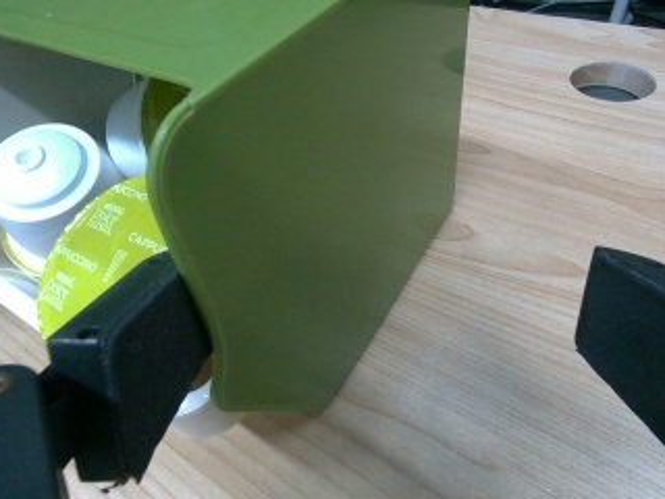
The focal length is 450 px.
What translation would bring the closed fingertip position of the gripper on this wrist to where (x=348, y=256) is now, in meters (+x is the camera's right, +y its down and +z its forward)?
(-0.008, -0.004, 0.025)

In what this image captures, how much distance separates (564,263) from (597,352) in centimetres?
12.4

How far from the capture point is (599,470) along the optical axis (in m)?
0.141

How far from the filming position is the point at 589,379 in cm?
16.0

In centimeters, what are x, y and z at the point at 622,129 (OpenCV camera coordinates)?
(16.4, -6.8, 24.8)

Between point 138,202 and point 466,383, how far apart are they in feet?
0.417

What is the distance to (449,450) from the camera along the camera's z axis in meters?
0.152

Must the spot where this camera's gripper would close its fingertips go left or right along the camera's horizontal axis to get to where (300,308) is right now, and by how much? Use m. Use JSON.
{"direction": "left", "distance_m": 0.021}

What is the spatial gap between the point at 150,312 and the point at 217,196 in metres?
0.024

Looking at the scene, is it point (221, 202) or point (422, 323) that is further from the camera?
point (422, 323)

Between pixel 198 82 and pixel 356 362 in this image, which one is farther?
pixel 356 362

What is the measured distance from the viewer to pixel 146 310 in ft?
0.215

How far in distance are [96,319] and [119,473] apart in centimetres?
2.2

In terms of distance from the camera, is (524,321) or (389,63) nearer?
(389,63)

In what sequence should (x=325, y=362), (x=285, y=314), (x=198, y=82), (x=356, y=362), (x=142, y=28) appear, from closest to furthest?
(x=198, y=82) → (x=142, y=28) → (x=285, y=314) → (x=325, y=362) → (x=356, y=362)

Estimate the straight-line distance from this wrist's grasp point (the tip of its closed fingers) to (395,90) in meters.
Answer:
0.054

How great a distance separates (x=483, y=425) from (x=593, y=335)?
8.4 centimetres

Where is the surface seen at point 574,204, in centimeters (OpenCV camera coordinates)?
(11.9, -2.2, 21.7)

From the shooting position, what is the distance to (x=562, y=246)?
20.1 centimetres

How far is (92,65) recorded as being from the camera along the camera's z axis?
0.185 meters

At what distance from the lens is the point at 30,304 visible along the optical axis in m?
0.173

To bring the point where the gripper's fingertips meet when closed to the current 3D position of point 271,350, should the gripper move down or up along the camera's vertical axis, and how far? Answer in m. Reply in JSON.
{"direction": "down", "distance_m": 0.019}

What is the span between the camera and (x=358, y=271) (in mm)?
148

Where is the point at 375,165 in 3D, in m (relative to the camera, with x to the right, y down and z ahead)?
(0.013, -0.025, 0.132)

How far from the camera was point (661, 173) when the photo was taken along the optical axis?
223 millimetres

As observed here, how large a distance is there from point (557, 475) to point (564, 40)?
0.305 meters

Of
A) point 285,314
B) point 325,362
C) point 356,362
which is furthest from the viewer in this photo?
point 356,362
